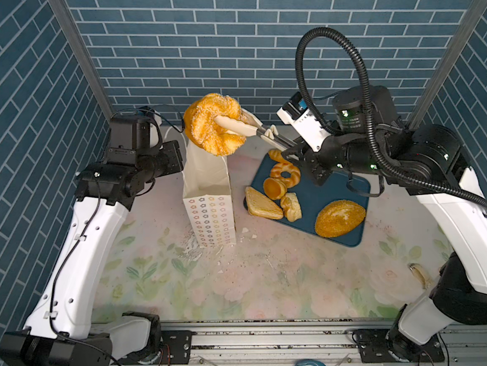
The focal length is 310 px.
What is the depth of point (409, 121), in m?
1.27
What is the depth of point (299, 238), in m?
0.94
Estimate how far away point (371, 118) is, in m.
0.39
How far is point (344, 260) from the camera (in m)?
0.90
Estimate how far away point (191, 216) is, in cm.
77.1
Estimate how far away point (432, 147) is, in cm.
36.6
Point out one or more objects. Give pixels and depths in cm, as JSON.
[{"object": "triangular toast slice", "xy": [258, 205], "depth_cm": 94.8}, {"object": "small wooden piece", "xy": [415, 268], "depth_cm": 86.1}, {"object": "large sesame bread loaf", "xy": [336, 218], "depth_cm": 92.0}]
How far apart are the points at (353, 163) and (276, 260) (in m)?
0.54
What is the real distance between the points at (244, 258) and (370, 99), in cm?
66.3
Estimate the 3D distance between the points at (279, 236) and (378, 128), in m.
0.63
